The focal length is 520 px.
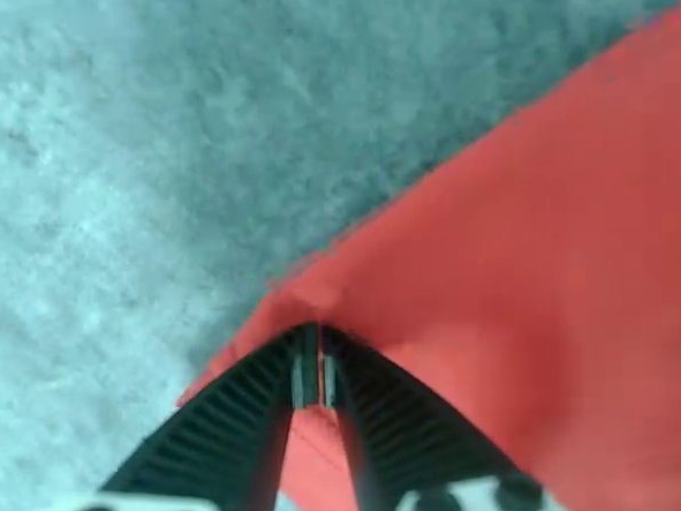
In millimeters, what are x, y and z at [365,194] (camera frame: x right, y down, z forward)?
(5, -13, 110)

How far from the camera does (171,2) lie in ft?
0.318

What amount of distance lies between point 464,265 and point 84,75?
0.087 meters

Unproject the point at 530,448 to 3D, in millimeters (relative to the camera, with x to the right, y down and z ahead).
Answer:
(48, 48, 131)

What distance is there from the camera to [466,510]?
0.243 ft

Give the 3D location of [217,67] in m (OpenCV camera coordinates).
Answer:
(-0.024, -0.036, 0.101)

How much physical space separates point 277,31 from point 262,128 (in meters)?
0.018

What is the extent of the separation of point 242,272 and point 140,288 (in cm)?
2.4

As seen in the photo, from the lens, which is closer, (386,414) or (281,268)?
(386,414)

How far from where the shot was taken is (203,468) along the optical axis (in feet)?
0.279

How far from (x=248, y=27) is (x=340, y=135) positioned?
0.026 metres

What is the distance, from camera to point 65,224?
0.374 ft

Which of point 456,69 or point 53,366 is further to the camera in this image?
point 53,366

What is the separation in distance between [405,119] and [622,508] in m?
0.122

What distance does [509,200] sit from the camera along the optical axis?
110 mm

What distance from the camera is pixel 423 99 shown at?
103 millimetres

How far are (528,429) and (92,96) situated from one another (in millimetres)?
123

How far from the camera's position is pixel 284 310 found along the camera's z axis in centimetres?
12.1

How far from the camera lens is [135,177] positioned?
0.110m

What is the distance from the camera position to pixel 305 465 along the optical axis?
0.434 ft
